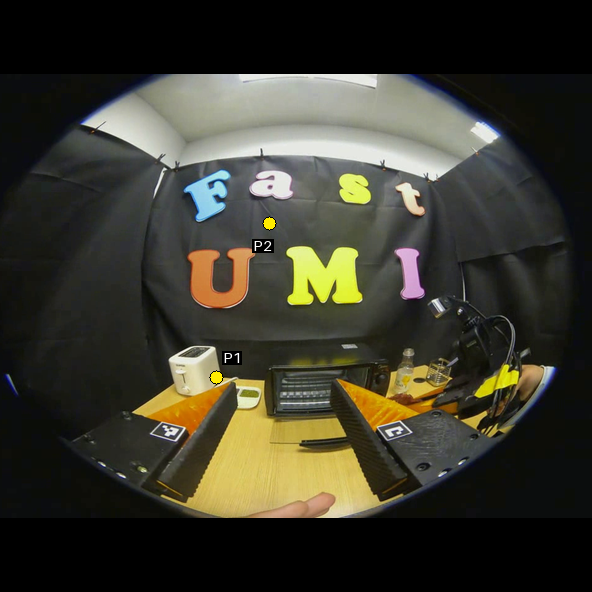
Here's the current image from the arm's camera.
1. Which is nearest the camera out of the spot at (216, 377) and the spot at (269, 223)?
The spot at (216, 377) is in front.
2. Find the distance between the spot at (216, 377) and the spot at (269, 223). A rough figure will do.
It's about 0.76 metres.
